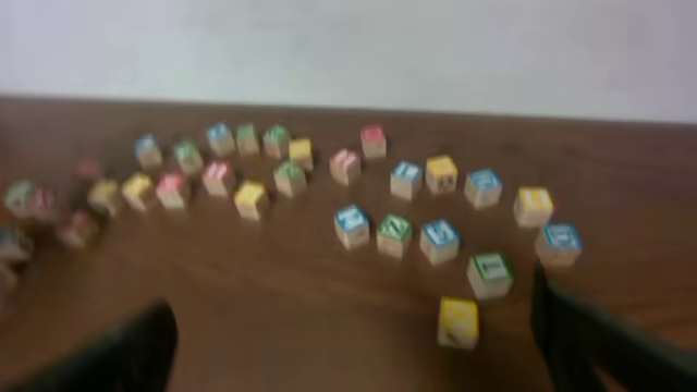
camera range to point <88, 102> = 0.715 m
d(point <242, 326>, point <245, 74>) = 0.428 m
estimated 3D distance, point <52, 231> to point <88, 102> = 0.364 m
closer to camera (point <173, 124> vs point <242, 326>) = point <242, 326>
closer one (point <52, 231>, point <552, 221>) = point <552, 221>
